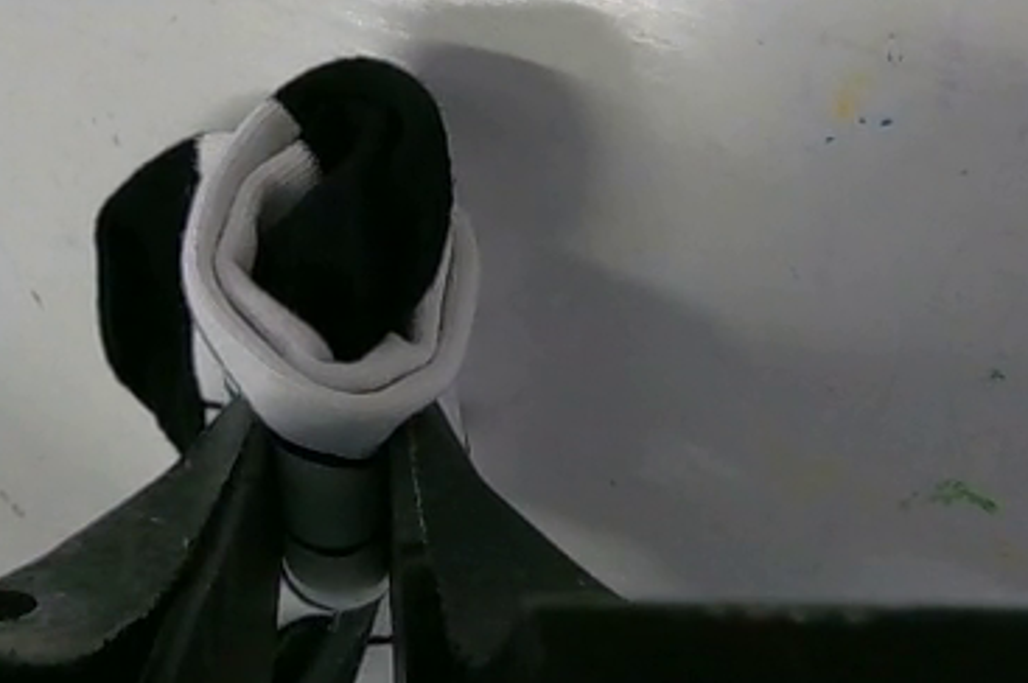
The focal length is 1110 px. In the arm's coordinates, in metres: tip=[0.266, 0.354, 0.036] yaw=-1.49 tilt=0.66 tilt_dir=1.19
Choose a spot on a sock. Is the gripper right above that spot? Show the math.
Sock: pixel (289, 261)
Spot straight below the gripper: (431, 321)
Error right in the image: about 0.001 m
Error up in the image: about 0.029 m
Image right, in the arm's axes = (cos(yaw), sin(yaw)) = (cos(-1.49), sin(-1.49)) = (0.081, -0.997)
Image up, in the arm's axes = (-sin(yaw), cos(yaw)) = (0.997, 0.081)
Move = error right * image right + error up * image up = 0.001 * (0.081, -0.997) + 0.029 * (0.997, 0.081) = (0.029, 0.001) m
New position = tip + move = (0.266, 0.354) + (0.029, 0.001) = (0.295, 0.355) m
Length of the move = sqrt(0.029^2 + 0.001^2) = 0.029 m
Lined up (within 0.02 m)? 0.029 >= 0.02, so no
